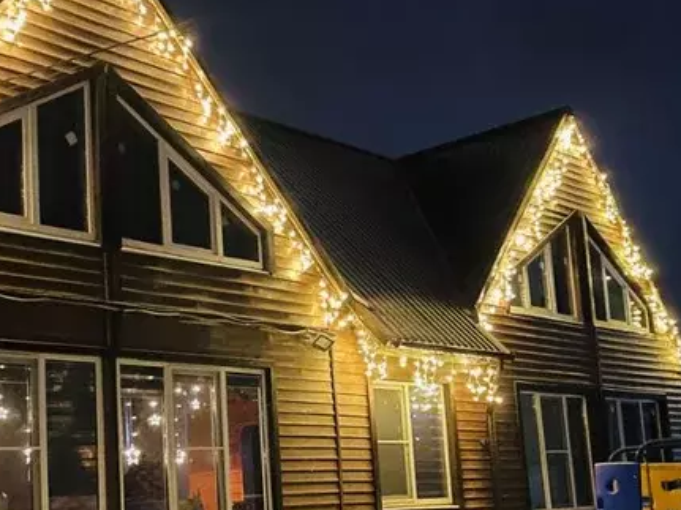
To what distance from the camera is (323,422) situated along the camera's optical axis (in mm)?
14040

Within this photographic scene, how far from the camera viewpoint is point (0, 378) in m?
10.9

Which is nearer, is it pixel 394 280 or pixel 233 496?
pixel 233 496

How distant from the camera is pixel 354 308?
47.1ft

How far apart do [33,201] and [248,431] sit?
3.70 m

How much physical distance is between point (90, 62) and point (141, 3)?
1.07 m

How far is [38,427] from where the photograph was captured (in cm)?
1098

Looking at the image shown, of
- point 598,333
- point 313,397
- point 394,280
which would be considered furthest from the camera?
point 598,333

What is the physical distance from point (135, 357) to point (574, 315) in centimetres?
961

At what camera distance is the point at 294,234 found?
45.9ft

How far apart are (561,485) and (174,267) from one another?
853 centimetres

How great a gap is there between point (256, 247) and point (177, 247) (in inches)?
51.1

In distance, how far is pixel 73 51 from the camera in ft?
39.7

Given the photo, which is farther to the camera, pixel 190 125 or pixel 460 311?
pixel 460 311

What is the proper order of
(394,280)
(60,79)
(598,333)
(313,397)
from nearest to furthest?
(60,79) → (313,397) → (394,280) → (598,333)

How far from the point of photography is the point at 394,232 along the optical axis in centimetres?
1837

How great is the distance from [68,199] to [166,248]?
1259 mm

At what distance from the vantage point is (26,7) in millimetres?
11675

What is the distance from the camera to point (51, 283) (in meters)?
11.4

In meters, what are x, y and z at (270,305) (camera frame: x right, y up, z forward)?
(-0.81, -0.59, 13.69)

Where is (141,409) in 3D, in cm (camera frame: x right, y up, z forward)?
(-209, -162, 1217)

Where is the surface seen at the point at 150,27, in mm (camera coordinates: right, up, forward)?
(-2069, 2471, 12894)
